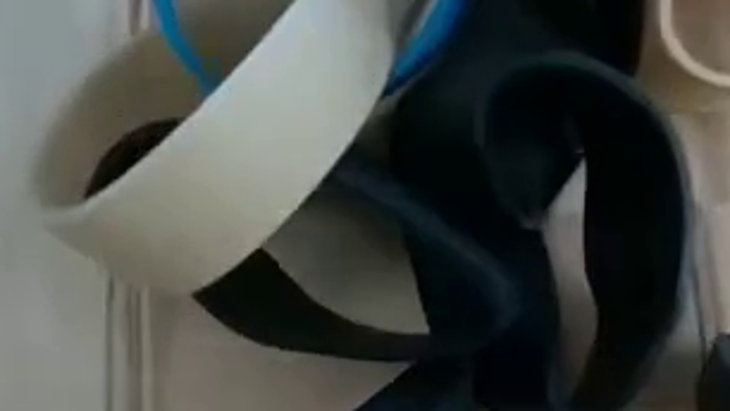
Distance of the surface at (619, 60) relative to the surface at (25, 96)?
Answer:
Approximately 9.1 cm
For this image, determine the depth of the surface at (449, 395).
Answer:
Approximately 8.3 cm
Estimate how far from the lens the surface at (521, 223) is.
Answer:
Approximately 8.8 cm
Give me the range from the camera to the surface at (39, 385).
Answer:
Approximately 12.4 cm
